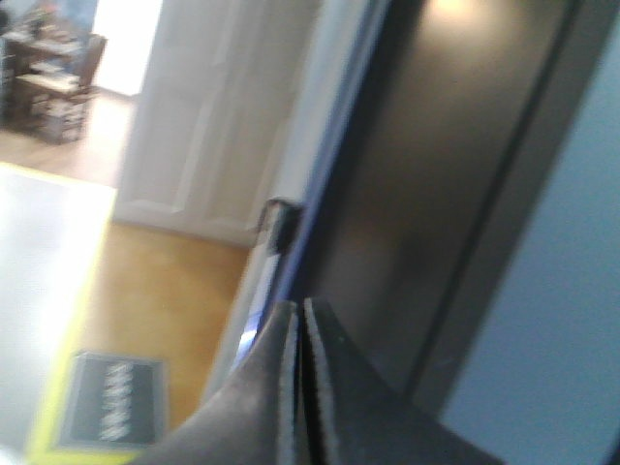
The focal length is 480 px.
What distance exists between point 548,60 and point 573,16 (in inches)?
2.22

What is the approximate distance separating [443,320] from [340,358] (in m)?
0.660

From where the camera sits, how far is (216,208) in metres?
3.121

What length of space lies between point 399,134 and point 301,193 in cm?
31.8

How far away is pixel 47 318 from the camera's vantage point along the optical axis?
6.061 ft

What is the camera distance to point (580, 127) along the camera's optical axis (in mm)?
588

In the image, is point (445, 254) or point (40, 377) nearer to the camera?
point (445, 254)

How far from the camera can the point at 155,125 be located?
280.9 cm

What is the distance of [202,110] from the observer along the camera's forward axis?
285.5cm

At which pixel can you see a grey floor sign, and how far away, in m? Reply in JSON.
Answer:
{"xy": [110, 416], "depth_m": 1.464}

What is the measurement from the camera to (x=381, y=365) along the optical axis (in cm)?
81.6

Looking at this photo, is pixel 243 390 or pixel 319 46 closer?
pixel 243 390

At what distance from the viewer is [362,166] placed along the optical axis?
1.026 metres

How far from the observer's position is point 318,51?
1.082m

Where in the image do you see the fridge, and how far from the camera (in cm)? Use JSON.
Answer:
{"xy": [456, 185], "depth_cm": 73.4}

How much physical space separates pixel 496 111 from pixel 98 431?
1360 mm

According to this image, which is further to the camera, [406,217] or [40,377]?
[40,377]

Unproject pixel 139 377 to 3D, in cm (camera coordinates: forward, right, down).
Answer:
(167.5, -54.6, 58.0)

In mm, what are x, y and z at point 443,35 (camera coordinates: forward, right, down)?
(841, 256, -308)
